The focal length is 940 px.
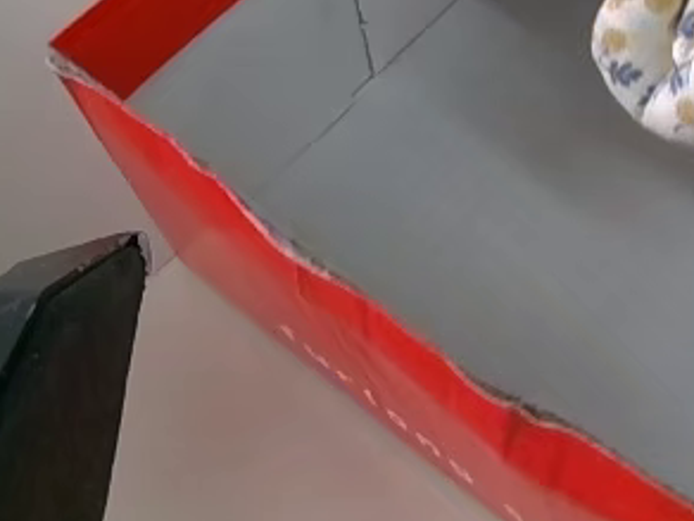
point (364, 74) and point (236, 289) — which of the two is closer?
point (236, 289)

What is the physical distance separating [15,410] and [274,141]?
188 millimetres

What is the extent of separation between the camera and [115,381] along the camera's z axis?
0.095 m

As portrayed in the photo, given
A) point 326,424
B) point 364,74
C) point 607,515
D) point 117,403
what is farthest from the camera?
point 364,74

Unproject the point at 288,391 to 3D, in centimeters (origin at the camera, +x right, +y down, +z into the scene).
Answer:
(-1.4, 3.1, 22.3)

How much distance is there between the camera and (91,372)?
86 mm

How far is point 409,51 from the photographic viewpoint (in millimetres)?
274

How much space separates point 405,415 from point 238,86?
93mm

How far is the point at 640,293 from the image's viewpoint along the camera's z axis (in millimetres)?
221

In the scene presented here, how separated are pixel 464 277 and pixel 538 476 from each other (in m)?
0.087

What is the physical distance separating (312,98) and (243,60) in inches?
1.25

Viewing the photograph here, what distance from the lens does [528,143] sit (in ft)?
0.821

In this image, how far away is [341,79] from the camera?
260 millimetres

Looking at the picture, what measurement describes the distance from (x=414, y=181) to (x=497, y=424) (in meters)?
0.114

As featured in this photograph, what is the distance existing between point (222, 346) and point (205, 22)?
0.078 metres

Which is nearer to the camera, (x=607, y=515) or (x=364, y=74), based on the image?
(x=607, y=515)

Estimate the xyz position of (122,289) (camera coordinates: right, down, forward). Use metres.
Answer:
(-0.023, 0.003, 0.098)

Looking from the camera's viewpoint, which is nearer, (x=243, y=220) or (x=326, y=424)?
(x=243, y=220)

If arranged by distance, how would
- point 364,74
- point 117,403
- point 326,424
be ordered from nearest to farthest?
point 117,403, point 326,424, point 364,74

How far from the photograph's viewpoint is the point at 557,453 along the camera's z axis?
5.38 inches

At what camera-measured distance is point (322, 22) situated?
241mm

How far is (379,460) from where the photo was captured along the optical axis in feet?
0.690

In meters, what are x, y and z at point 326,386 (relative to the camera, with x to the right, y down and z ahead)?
(-0.005, 0.030, 0.223)
